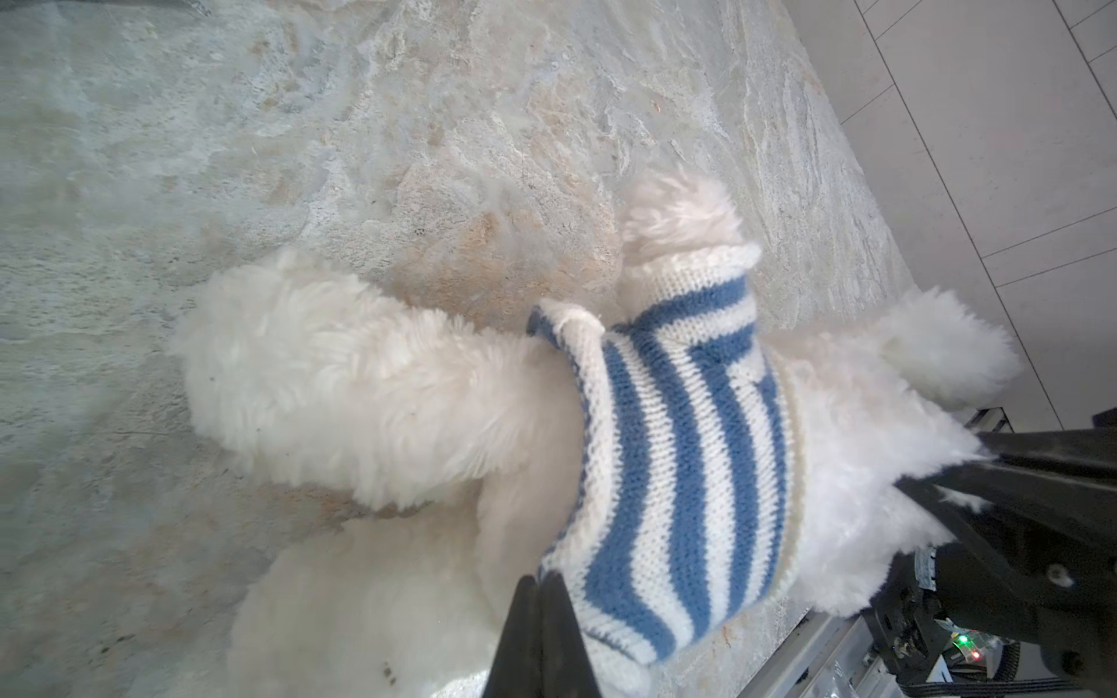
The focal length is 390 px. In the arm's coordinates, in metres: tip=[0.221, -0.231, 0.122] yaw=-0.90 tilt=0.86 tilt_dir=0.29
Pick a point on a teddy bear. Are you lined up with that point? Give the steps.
Teddy bear: pixel (676, 456)
Spot straight below the gripper: (497, 578)
Error right in the picture ≈ 0.033 m
Error up in the picture ≈ 0.031 m
Picture right, in the arm's axes = (cos(yaw), sin(yaw)) = (cos(-0.90), sin(-0.90)) = (0.622, -0.783)
Picture up, in the arm's axes = (-sin(yaw), cos(yaw)) = (0.783, 0.622)
Move = error right × picture right + error up × picture up = 0.033 × (0.622, -0.783) + 0.031 × (0.783, 0.622) = (0.045, -0.007) m
New position = tip + move = (0.221, -0.231) + (0.045, -0.007) = (0.266, -0.238) m
Length of the move = √(0.045² + (-0.007)²) = 0.046 m
Lined up (within 0.02 m)? 0.046 ≥ 0.02, so no
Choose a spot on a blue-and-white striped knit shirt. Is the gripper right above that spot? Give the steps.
Blue-and-white striped knit shirt: pixel (665, 551)
Spot straight below the gripper: (497, 578)
Error right in the picture ≈ 0.032 m
Error up in the picture ≈ 0.009 m
Picture right, in the arm's axes = (cos(yaw), sin(yaw)) = (cos(-0.90), sin(-0.90)) = (0.622, -0.783)
Picture up, in the arm's axes = (-sin(yaw), cos(yaw)) = (0.783, 0.622)
Move = error right × picture right + error up × picture up = 0.032 × (0.622, -0.783) + 0.009 × (0.783, 0.622) = (0.027, -0.019) m
New position = tip + move = (0.221, -0.231) + (0.027, -0.019) = (0.248, -0.250) m
Length of the move = √(0.027² + (-0.019)²) = 0.033 m
Lined up (within 0.02 m)? 0.033 ≥ 0.02, so no
